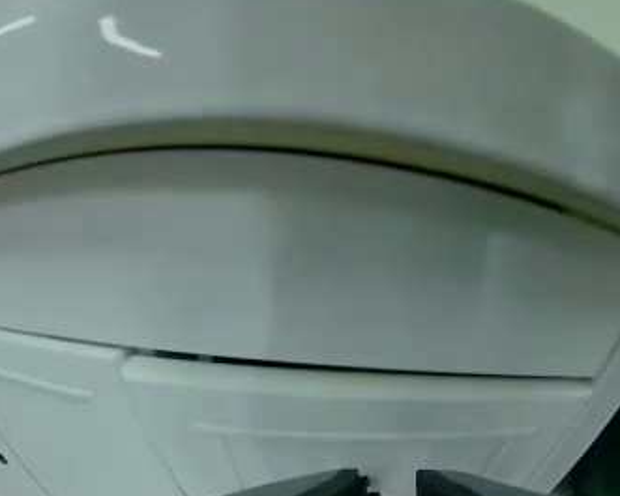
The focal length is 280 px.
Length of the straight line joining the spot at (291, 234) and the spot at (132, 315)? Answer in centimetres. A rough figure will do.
8

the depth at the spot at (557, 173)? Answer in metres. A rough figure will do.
0.08

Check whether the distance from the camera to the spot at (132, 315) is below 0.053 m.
No

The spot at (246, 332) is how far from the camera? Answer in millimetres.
122

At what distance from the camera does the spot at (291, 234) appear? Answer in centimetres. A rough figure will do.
11

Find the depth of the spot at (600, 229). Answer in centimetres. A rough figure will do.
9

